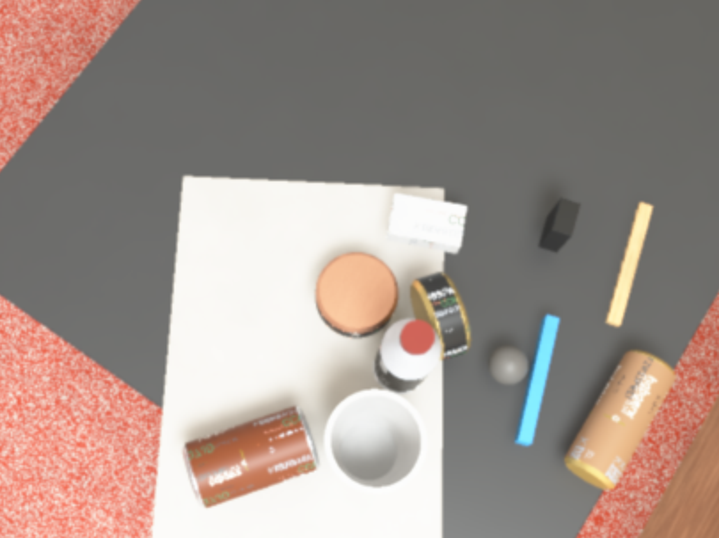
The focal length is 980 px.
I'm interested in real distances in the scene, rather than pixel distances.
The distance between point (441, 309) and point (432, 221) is 5 inches.
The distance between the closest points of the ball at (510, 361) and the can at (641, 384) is 3 inches.
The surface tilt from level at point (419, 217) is 0 degrees.
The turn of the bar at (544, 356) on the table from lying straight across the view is 75 degrees.
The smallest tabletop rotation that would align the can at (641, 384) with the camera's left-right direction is 57 degrees.
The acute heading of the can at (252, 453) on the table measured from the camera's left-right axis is 20 degrees.
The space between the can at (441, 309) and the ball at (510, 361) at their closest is 1 inch.
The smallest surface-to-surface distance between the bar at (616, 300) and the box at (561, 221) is 3 inches.
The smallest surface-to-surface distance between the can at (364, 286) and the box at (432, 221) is 1 inch.
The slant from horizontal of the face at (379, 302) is 0 degrees.
